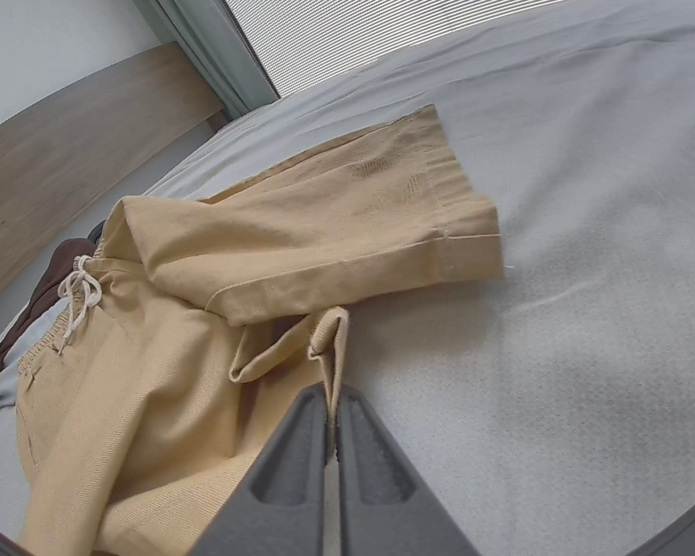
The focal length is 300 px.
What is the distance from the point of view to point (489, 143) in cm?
18.6

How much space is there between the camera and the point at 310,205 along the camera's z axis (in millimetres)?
206

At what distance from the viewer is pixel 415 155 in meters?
0.215

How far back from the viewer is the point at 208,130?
3.696ft

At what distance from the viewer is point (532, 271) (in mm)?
111

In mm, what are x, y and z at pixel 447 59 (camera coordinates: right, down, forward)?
(178, -365, 420)

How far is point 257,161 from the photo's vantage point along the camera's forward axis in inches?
16.95

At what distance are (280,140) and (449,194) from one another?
14.98 inches

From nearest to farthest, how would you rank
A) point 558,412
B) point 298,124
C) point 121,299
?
1. point 558,412
2. point 121,299
3. point 298,124

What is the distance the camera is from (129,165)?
2.779 feet

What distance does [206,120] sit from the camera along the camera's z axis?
1113 mm

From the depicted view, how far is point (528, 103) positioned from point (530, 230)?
6.16 inches

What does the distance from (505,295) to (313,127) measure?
16.14 inches

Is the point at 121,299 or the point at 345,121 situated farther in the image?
the point at 345,121

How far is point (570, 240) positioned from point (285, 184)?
23.3 cm

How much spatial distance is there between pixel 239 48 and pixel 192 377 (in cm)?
130.7

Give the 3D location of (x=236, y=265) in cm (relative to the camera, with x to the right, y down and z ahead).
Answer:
(-5.3, -0.5, 13.8)

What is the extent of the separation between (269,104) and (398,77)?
814 millimetres

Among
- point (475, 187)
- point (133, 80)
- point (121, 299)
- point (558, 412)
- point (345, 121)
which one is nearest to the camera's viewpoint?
point (558, 412)

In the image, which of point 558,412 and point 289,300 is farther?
point 289,300

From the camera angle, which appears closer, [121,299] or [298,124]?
[121,299]

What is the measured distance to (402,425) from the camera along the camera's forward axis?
9.9cm

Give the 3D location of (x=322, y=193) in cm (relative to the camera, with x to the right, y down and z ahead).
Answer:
(-1.8, -6.1, 21.3)
